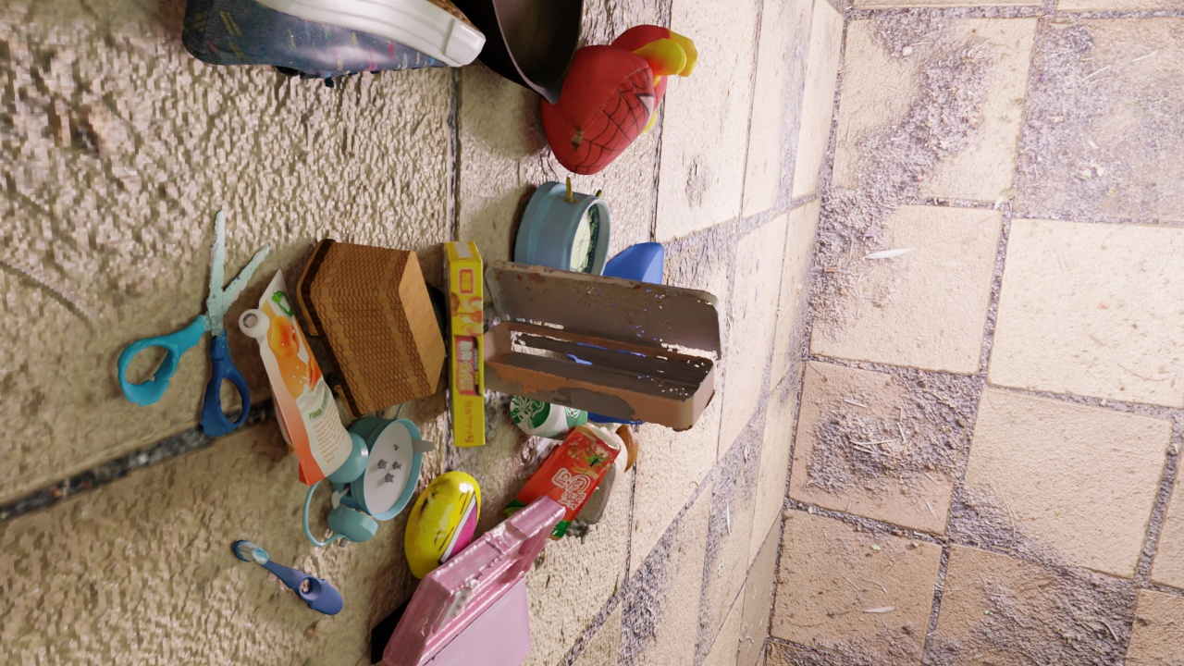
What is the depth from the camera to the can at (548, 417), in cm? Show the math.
Edge pixels: (509, 404), (587, 421)
Actual size parallel to the image plane ≈ 8.2 cm
Size in pixels = √((587 - 509)² + (421 - 404)²) = 80 px
Focal length ≈ 850 px
Distance from the camera = focal length · actual size / size in pixels = 850 · 8.2 / 80 = 87.1 cm
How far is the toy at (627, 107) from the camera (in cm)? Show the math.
Edge pixels: (668, 28), (562, 166)
Actual size parallel to the image plane ≈ 16.9 cm
Size in pixels = √((668 - 562)² + (166 - 28)²) = 174 px
Distance from the camera = focal length · actual size / size in pixels = 850 · 16.9 / 174 = 82.6 cm
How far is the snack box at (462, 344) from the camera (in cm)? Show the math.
Edge pixels: (463, 241), (471, 447)
Actual size parallel to the image plane ≈ 16.5 cm
Size in pixels = √((471 - 463)² + (447 - 241)²) = 206 px
Distance from the camera = focal length · actual size / size in pixels = 850 · 16.5 / 206 = 68.1 cm
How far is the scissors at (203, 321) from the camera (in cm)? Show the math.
Edge pixels: (263, 247), (156, 402)
Actual size parallel to the image plane ≈ 10.7 cm
Size in pixels = √((263 - 156)² + (402 - 247)²) = 188 px
Distance from the camera = focal length · actual size / size in pixels = 850 · 10.7 / 188 = 48.4 cm
